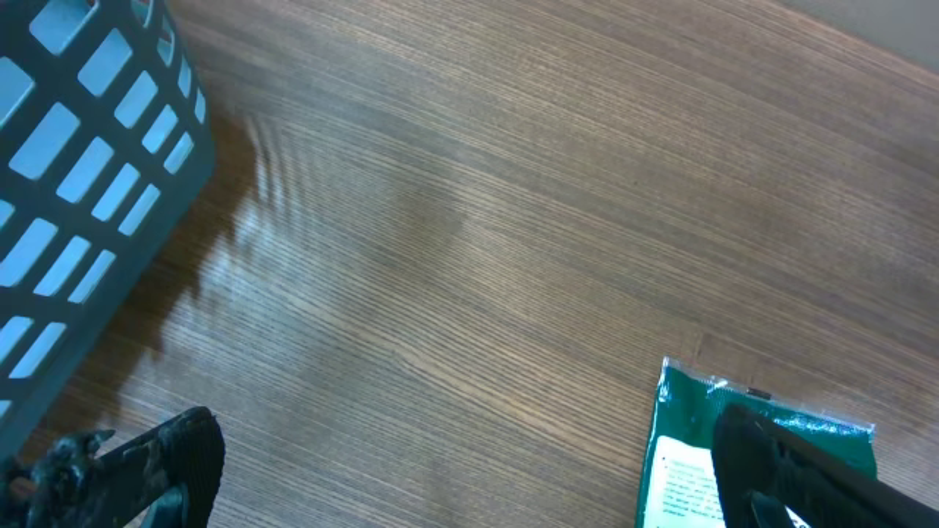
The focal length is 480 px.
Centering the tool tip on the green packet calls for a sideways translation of 113 mm to the right.
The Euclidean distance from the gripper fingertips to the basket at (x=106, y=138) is 188 mm.
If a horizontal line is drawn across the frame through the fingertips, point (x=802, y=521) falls below it.
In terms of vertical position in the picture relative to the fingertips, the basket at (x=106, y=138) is further up.
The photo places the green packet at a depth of 256 mm.
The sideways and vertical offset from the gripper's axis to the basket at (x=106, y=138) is 142 mm to the left and 35 mm up.
